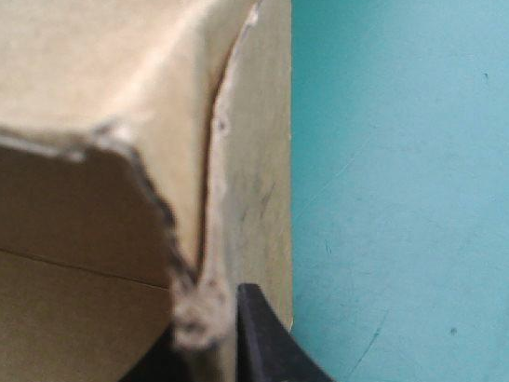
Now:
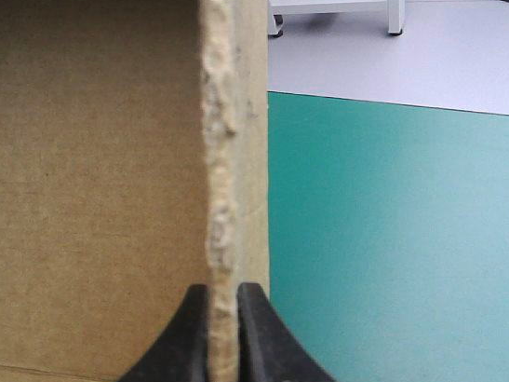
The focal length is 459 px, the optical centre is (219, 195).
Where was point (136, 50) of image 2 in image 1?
out of view
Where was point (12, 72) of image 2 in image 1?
out of view
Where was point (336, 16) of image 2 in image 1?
out of view
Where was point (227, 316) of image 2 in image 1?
moved
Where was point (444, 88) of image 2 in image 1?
out of view
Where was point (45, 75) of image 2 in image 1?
out of view
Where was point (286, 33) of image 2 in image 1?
out of view
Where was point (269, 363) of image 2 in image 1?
on the gripper
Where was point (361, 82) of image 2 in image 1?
out of view
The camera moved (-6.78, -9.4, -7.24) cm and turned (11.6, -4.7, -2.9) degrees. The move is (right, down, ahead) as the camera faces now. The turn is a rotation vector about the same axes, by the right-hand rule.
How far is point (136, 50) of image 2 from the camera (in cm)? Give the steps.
Match in image 1: out of view, so can't triangulate
Estimated depth ≈ 18.1 cm
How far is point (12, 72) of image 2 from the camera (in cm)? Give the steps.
Match in image 1: out of view, so can't triangulate
Estimated depth ≈ 19.1 cm
